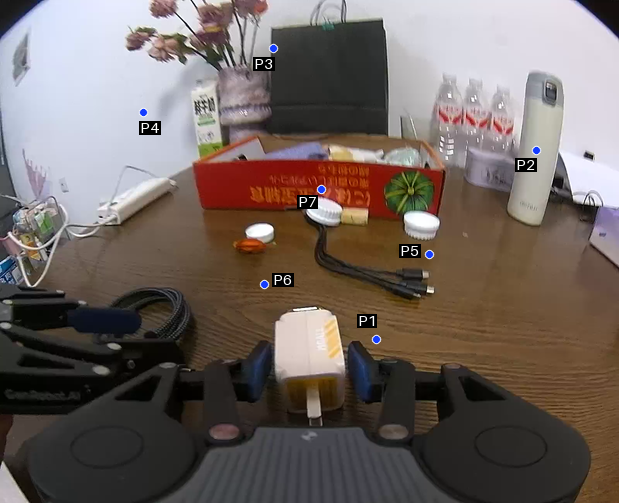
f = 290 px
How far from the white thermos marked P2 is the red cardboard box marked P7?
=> 30.9 cm
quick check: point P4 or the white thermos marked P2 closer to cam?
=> the white thermos marked P2
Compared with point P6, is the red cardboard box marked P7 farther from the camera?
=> yep
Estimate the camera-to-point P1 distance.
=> 19.0 cm
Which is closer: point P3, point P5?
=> point P5
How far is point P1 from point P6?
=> 10.6 cm
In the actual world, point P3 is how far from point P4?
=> 56.2 cm
